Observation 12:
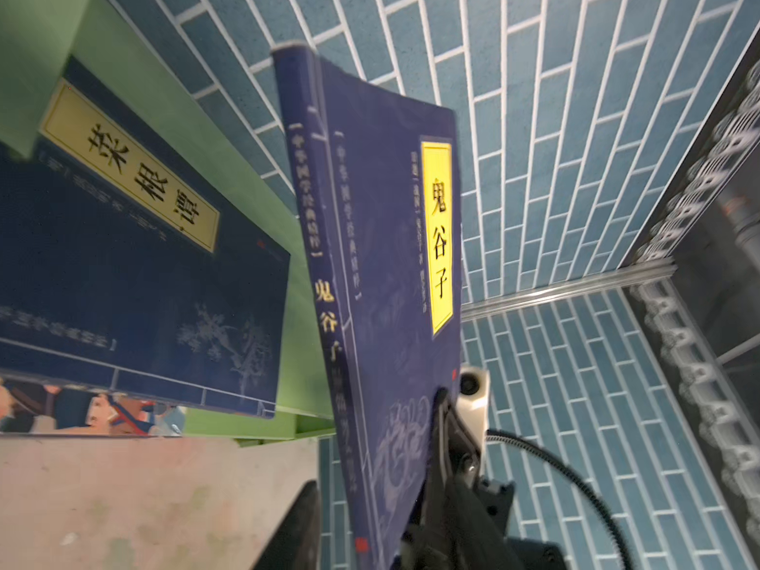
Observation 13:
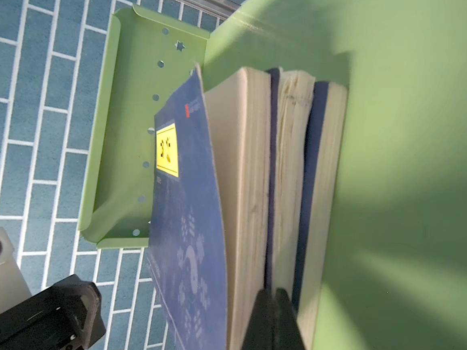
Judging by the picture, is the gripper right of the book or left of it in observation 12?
Right
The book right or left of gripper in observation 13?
Right
